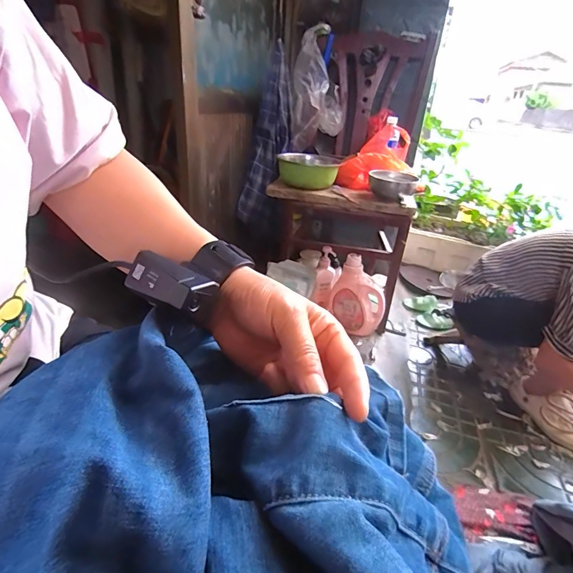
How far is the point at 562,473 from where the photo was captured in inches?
34.78

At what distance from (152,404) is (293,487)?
87 mm

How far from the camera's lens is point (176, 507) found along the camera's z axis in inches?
6.07

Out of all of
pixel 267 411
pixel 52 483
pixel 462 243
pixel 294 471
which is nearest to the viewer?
pixel 52 483

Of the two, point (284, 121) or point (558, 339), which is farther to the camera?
point (284, 121)

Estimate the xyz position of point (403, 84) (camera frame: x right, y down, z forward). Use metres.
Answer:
(0.446, -0.771, 1.382)

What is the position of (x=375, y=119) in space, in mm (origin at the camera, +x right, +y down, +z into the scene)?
(332, -625, 1360)

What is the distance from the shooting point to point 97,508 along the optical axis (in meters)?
0.146

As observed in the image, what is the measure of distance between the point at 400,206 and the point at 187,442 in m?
0.989

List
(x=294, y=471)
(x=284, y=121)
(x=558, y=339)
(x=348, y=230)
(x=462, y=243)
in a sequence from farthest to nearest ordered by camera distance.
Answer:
(x=462, y=243) > (x=348, y=230) > (x=284, y=121) > (x=558, y=339) > (x=294, y=471)

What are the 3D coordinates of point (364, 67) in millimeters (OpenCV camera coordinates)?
(283, -793, 1312)

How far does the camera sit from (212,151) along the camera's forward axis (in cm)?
108.4

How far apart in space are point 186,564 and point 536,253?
1.106m

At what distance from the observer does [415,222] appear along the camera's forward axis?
2.057 metres

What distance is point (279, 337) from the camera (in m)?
0.248

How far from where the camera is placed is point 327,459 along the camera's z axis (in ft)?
0.614

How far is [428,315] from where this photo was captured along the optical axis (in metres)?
1.471

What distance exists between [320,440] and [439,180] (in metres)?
2.026

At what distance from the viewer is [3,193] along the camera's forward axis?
20.2cm

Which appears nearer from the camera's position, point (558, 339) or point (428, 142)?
point (558, 339)

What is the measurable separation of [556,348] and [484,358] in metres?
0.348

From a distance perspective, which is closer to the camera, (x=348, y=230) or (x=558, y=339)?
(x=558, y=339)

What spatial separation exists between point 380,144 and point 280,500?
122.9 centimetres
